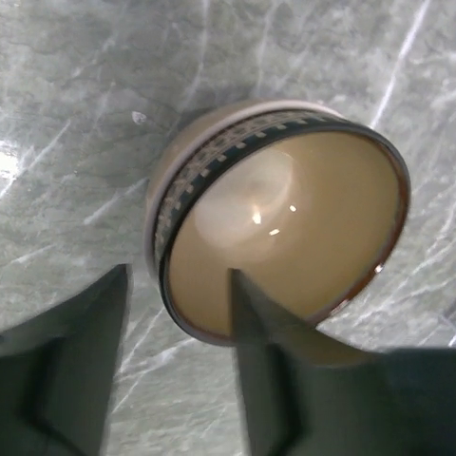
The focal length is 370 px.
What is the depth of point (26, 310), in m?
0.228
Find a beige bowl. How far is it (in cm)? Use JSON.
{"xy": [291, 195], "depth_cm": 19.7}
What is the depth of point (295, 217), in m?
0.199
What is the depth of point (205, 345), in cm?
29.3
